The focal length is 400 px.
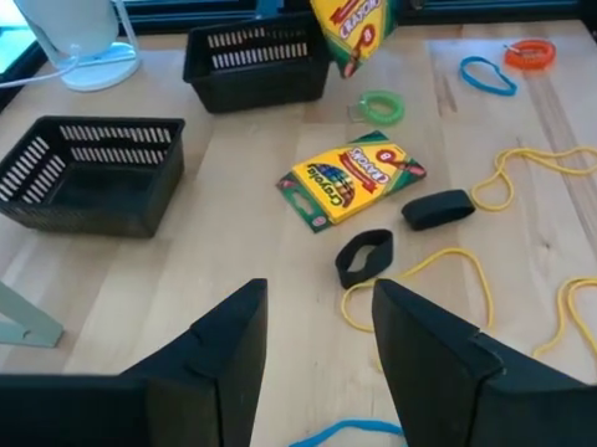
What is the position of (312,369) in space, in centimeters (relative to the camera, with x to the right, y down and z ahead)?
(0.9, 9.8, 26.8)

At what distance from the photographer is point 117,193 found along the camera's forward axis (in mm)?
381

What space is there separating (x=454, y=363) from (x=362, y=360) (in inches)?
8.51

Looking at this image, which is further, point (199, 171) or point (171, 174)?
point (199, 171)

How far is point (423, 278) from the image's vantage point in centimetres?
30.5

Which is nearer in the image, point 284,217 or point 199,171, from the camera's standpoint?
point 284,217

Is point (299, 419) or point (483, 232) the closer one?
point (299, 419)

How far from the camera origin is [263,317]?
8.9 centimetres

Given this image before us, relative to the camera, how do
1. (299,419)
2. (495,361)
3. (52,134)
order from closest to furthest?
(495,361) < (299,419) < (52,134)

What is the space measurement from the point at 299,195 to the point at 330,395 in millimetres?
173

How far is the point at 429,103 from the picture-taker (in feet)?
1.432

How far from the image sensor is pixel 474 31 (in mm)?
524

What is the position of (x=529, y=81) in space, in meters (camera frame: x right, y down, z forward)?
(0.252, -0.156, 0.449)

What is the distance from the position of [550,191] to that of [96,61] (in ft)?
1.776

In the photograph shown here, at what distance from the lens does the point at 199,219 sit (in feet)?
1.171

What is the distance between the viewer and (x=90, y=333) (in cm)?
29.5

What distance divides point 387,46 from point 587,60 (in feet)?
0.734

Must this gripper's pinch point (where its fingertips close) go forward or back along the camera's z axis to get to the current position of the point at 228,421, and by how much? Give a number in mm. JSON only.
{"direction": "back", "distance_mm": 46}

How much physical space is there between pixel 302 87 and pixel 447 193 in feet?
0.649

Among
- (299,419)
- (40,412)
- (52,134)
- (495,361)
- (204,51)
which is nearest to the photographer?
(40,412)

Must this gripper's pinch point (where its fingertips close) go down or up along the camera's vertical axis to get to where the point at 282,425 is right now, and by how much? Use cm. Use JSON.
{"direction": "down", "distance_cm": 10.6}

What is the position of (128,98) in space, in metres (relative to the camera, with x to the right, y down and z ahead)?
(-0.209, -0.154, 0.487)

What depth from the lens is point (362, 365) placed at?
0.267 meters

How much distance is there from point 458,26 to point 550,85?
156 millimetres

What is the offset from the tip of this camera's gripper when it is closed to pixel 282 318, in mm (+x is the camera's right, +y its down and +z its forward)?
(-17, 49, 183)

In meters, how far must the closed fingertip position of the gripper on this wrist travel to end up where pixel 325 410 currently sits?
0.173

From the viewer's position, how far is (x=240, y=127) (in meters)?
0.434
